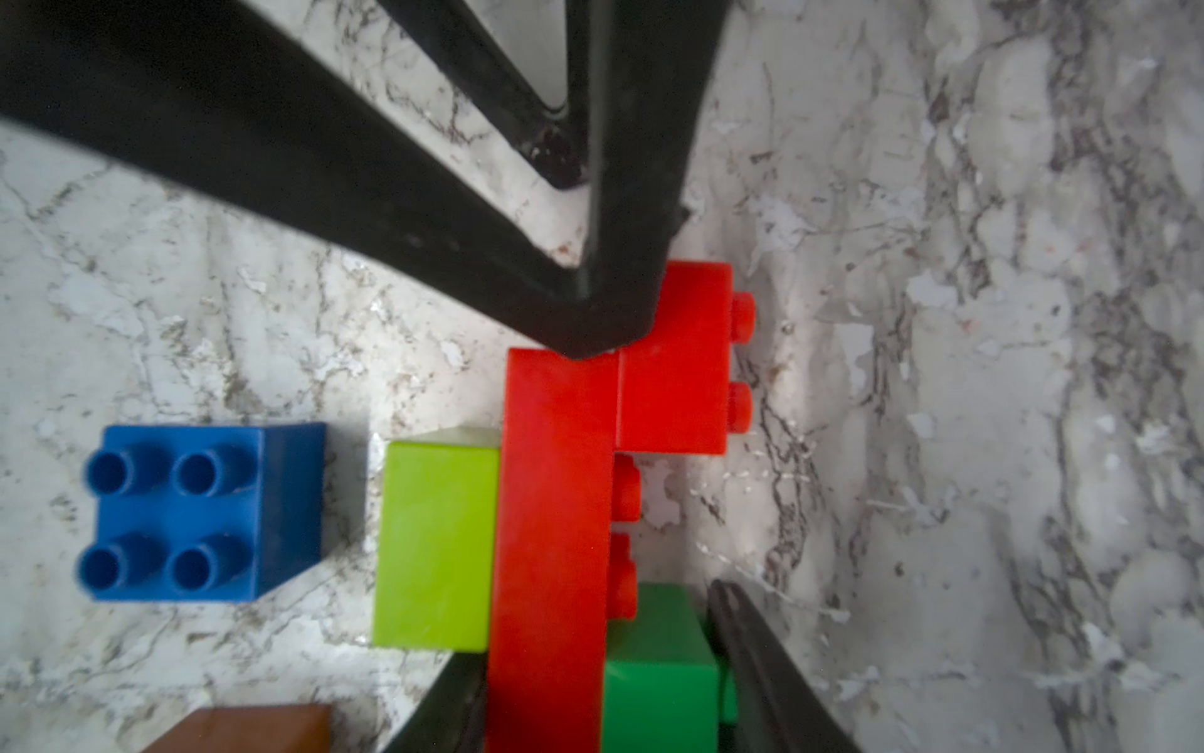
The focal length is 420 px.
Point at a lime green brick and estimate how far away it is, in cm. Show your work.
Location: (453, 594)
Edges: (379, 534), (493, 541)
Apparent size = √((493 - 379)² + (541 - 534)²) = 114 px
True size ≈ 1.9 cm
Distance = focal length × true size / apparent size = 420 × 1.9 / 114 = 7.0 cm
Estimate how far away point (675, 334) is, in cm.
7.5
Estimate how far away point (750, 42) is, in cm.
10.8
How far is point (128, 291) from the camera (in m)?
0.10
